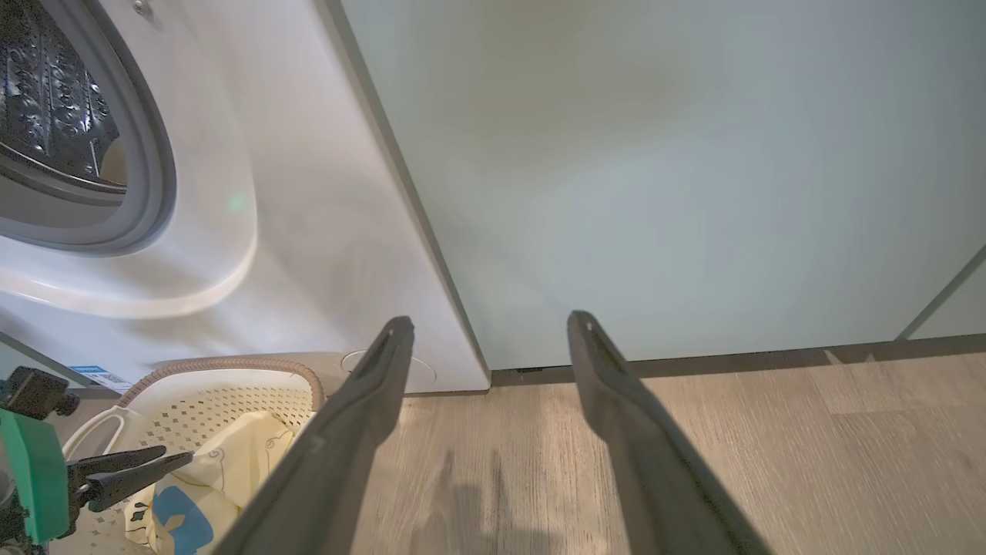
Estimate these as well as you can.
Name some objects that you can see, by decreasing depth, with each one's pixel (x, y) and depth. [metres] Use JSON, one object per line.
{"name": "white laundry basket", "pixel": [178, 407], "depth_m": 0.481}
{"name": "cream cloth", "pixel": [188, 512], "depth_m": 0.378}
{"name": "white washing machine", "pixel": [180, 179], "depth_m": 0.274}
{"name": "pale green cabinet", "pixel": [694, 177], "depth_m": 0.234}

